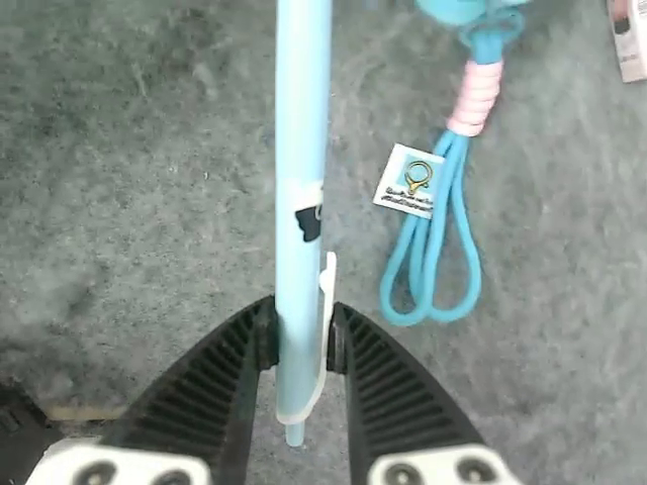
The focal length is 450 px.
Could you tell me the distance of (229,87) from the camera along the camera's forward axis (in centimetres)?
19.8

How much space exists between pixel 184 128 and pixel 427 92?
0.109 m

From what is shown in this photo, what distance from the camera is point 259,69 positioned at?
0.198 meters

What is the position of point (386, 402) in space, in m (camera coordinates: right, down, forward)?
(0.011, 0.033, 0.094)

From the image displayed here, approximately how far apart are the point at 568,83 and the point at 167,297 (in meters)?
0.213

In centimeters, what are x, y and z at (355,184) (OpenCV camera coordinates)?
(1.1, -2.7, 21.1)

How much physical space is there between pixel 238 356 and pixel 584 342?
0.207 meters

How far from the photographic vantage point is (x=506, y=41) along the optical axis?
8.18 inches

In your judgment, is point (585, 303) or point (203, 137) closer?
point (203, 137)

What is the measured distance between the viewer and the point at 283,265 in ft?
0.375

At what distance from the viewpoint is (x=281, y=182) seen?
4.19 inches

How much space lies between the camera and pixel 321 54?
0.096m

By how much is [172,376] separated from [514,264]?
183 millimetres

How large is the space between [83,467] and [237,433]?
0.027 m

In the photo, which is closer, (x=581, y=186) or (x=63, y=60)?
(x=63, y=60)

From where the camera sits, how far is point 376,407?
9.3 cm

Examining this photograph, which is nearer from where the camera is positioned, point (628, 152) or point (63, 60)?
point (63, 60)

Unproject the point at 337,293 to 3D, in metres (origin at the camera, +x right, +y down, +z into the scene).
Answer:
(0.002, 0.024, 0.219)

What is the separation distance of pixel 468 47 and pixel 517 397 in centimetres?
17.7

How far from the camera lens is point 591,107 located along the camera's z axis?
0.220 metres

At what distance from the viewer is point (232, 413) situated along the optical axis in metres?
0.090
